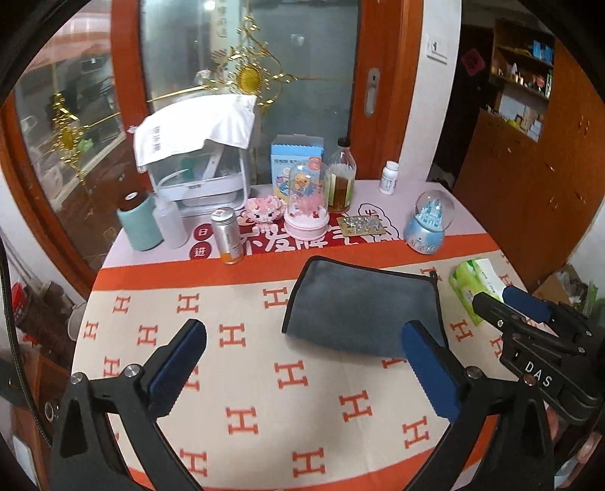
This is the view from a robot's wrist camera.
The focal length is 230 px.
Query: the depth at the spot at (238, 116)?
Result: about 42.4 cm
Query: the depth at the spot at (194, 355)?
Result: about 9.8 cm
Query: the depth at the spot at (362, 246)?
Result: about 53.1 cm
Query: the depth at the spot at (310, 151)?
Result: about 50.9 cm
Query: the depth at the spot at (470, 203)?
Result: about 185.0 cm
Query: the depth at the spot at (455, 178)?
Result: about 234.1 cm
